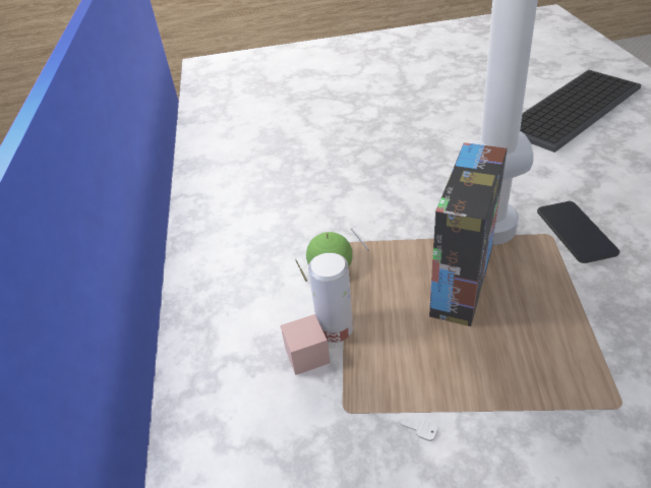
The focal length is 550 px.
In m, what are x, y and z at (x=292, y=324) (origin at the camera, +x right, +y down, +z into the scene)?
(-0.046, 0.112, 0.765)

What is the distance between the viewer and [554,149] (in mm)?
1108

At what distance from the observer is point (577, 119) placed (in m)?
1.17

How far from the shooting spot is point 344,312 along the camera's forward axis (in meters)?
0.76

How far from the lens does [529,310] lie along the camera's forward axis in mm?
813

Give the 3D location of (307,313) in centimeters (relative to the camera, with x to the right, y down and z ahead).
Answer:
(-2.7, 10.7, 84.7)

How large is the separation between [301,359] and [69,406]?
28.6cm

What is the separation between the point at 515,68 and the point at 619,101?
628 millimetres

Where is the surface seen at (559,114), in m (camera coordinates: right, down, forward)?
(0.505, -0.280, 1.191)

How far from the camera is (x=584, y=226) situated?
3.051 ft

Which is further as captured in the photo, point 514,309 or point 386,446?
point 514,309

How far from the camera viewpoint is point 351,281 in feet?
2.92

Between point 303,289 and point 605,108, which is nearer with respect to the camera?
point 303,289

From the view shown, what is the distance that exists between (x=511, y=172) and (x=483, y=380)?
1.046 feet

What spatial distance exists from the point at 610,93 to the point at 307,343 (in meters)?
0.96

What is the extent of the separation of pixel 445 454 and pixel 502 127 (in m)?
0.46

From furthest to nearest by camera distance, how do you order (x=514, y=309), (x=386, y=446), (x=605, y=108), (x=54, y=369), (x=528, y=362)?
(x=605, y=108) > (x=514, y=309) > (x=528, y=362) > (x=386, y=446) > (x=54, y=369)

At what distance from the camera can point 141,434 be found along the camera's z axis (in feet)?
2.73

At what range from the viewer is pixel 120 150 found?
0.98 m

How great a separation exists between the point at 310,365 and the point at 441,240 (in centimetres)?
24.7

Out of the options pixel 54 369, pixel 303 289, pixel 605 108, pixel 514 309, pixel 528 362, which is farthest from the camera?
pixel 605 108

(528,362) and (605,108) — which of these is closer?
(528,362)

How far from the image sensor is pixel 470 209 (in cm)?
68.3
